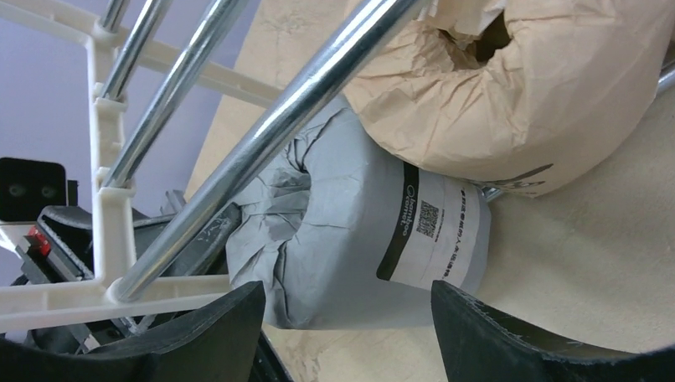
Operator: Depth-wise, which is further back, pixel (218,157) or pixel (630,188)?
Robot: Pixel (218,157)
Operator: Which one is deeper in the image, pixel (11,63) or pixel (324,85)?
Robot: Pixel (11,63)
Operator: camera to pixel (34,85) distance pls
(in centimetres)
Robot: About 41.0 centimetres
Operator: Which of these is closer to the viewer: pixel (339,188) or pixel (374,9)?
Robot: Pixel (374,9)
Operator: Distance between pixel (339,188) and pixel (11,63) please
(in centimetres)
Robot: About 44.2 centimetres
Operator: Measure how far pixel (374,9) and pixel (34,85) are from each other. (in centimetres)
Robot: About 48.9 centimetres
Operator: Quick check: how far is pixel (630,188) from pixel (218,157)? (in centimetres)
Robot: About 44.5 centimetres
